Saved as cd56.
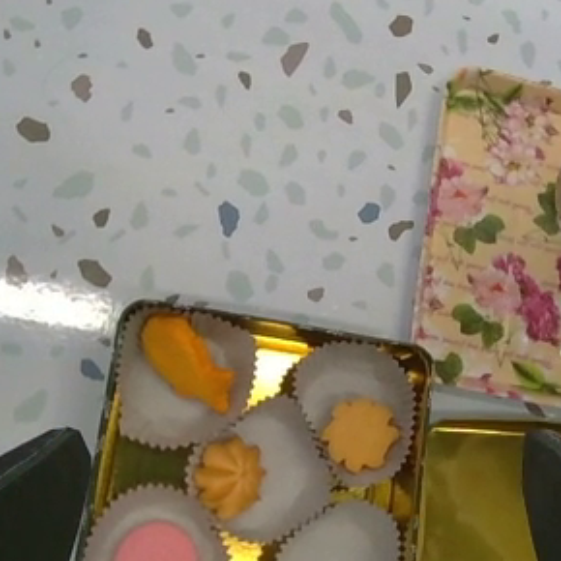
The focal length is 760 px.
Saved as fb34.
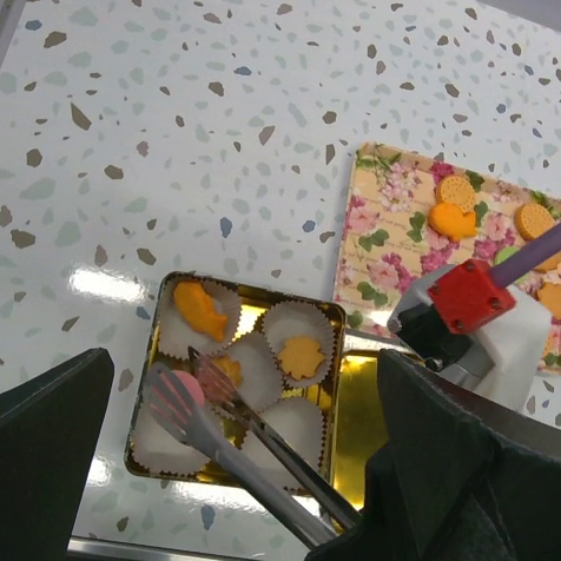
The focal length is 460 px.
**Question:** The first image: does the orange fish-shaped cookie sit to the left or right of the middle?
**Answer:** left

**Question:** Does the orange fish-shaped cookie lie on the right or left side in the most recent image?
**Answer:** right

